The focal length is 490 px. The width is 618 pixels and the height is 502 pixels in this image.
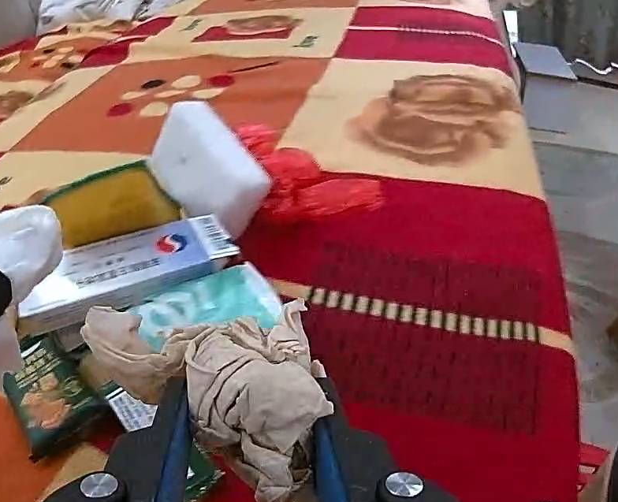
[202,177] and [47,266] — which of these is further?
[202,177]

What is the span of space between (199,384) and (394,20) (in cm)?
72.5

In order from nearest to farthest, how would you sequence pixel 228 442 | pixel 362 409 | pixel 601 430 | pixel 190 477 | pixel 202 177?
pixel 228 442
pixel 190 477
pixel 362 409
pixel 202 177
pixel 601 430

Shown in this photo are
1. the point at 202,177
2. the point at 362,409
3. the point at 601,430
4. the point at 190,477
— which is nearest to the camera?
the point at 190,477

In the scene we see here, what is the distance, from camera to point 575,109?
1.505 m

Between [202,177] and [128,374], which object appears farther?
[202,177]

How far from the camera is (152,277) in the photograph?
246mm

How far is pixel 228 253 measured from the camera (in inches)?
10.44

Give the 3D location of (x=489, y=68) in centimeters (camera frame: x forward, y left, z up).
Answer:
(53.5, -22.4, 21.9)

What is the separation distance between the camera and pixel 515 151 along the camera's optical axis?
39.4 cm

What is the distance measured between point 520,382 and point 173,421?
198mm

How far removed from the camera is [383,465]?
8.7 cm

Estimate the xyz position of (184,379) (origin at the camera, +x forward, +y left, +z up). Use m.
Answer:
(0.113, 0.030, -0.031)

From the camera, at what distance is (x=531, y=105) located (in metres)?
1.352

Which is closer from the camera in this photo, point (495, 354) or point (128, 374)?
point (128, 374)

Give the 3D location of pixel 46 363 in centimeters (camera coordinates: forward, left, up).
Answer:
(24.6, 15.0, -6.5)

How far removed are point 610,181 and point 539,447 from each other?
1253 millimetres

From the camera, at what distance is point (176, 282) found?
0.254 metres

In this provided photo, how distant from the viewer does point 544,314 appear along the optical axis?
0.865 feet

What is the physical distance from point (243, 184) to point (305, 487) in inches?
8.36

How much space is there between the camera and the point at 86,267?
0.813 feet

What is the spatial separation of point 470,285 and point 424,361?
0.064m

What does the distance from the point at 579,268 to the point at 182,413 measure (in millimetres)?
1045
